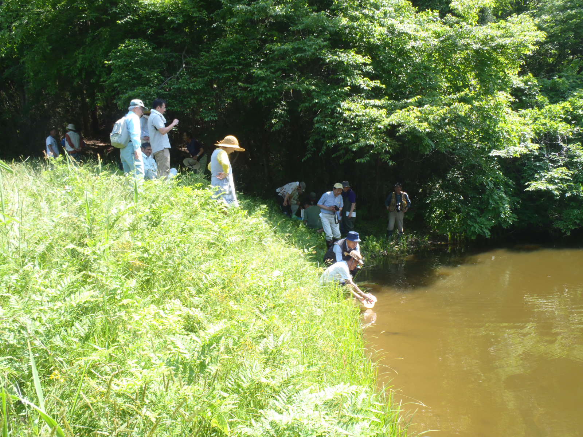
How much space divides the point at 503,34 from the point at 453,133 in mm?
2854

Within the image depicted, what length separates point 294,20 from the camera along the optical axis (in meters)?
11.5

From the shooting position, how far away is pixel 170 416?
2422mm

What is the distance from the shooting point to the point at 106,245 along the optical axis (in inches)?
142

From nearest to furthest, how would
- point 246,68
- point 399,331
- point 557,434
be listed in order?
1. point 557,434
2. point 399,331
3. point 246,68

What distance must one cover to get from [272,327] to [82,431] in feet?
5.70

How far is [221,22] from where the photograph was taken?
1192 cm

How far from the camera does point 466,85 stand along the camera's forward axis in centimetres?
1258

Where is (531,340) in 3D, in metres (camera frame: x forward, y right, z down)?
(6.97, 3.60, 1.83)

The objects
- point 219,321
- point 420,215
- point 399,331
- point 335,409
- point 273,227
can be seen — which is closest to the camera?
point 335,409

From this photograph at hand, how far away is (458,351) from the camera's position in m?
6.55

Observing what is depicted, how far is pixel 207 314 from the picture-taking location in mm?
3727

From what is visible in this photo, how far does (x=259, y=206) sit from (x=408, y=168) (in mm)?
6997

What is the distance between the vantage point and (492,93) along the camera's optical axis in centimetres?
1241

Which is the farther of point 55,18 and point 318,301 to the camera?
point 55,18

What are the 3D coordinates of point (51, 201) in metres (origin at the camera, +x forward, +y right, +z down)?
(5.02, -2.60, -0.18)

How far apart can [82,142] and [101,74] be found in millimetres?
4058

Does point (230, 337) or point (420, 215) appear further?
point (420, 215)

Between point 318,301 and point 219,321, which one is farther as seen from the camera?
point 318,301

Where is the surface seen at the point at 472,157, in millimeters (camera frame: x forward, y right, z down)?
(13008, 5076, -1719)

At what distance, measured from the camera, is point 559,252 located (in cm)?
1330

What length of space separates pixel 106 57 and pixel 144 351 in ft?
34.9

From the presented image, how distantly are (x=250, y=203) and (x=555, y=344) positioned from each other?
22.6ft
